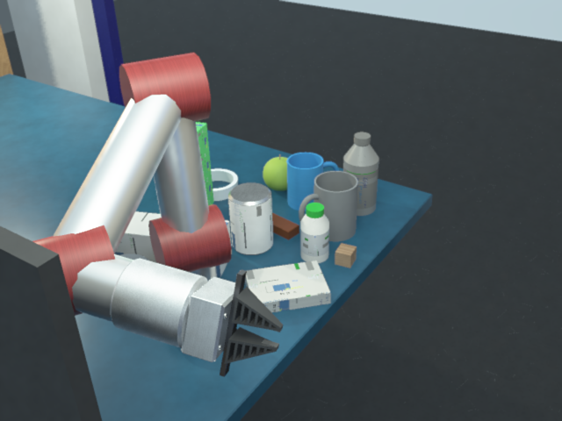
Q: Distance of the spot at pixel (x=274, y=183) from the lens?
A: 127.2cm
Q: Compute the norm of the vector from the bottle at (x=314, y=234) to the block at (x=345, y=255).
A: 6.4cm
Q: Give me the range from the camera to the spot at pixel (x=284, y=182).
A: 126.9cm
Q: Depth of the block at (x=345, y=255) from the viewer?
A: 106.9cm
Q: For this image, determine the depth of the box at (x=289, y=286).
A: 100.6cm
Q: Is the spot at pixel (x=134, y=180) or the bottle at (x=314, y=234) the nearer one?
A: The spot at pixel (x=134, y=180)
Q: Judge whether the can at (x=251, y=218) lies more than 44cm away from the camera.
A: Yes
